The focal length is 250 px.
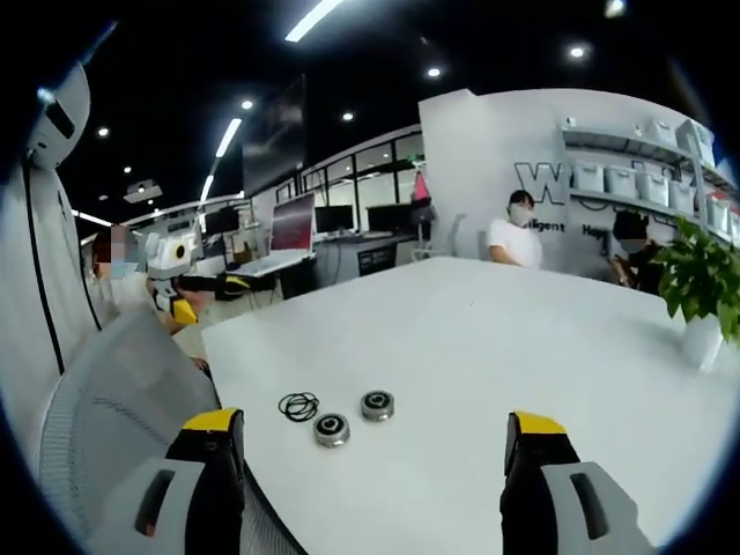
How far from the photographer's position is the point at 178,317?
266 mm

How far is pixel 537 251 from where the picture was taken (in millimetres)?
1300

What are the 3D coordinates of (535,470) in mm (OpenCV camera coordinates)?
(54, 59, 52)

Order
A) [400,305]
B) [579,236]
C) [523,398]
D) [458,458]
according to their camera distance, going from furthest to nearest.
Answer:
1. [579,236]
2. [400,305]
3. [523,398]
4. [458,458]

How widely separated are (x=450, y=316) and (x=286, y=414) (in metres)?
0.41

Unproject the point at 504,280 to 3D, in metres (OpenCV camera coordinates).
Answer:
(0.466, -0.048, 0.778)

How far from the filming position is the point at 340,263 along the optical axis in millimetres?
2371

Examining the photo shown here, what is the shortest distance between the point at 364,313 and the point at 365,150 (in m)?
3.75

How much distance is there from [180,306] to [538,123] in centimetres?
287.1

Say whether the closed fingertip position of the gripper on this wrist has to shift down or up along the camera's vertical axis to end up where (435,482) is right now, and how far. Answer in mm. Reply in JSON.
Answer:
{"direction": "down", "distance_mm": 119}

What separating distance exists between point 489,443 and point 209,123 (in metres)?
3.68

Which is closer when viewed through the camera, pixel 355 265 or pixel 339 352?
pixel 339 352

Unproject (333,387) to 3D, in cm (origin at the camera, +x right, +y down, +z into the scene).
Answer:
(-5.8, 13.8, 33.8)

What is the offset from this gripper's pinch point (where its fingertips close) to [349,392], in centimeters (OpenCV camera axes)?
(-3.7, 7.8, 20.0)

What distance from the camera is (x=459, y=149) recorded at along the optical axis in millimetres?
2123

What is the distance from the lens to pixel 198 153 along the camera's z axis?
8.313 ft

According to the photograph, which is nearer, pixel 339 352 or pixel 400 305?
pixel 339 352

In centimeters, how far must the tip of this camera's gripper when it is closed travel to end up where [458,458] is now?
15.7

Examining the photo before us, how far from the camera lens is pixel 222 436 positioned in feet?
0.23

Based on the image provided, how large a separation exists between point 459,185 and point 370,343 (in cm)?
235.7

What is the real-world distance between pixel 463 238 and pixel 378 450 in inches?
96.58

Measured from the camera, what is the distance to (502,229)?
1285mm

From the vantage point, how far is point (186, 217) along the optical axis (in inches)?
146.38

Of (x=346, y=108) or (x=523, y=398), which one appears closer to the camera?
(x=523, y=398)

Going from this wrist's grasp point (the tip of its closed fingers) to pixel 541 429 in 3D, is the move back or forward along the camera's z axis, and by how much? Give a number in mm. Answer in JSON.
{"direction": "back", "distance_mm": 55}

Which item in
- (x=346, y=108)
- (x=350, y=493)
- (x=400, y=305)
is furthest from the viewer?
(x=346, y=108)

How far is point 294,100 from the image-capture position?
56.3 cm
